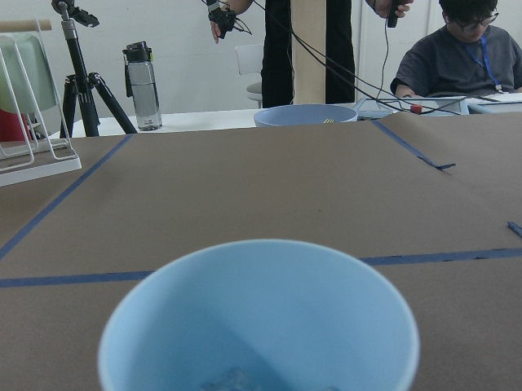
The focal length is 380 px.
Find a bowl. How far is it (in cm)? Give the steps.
Location: (290, 114)
Edges: (253, 116), (355, 111)
Size in the image = sqrt((355 - 253)^2 + (116 - 111)^2) = 102 px
Real size ≈ 19.6 cm
Depth = focal length * real size / size in the image = 380 * 19.6 / 102 = 73.0 cm
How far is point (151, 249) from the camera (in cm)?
29.6
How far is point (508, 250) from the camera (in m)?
0.27
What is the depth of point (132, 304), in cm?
13.7
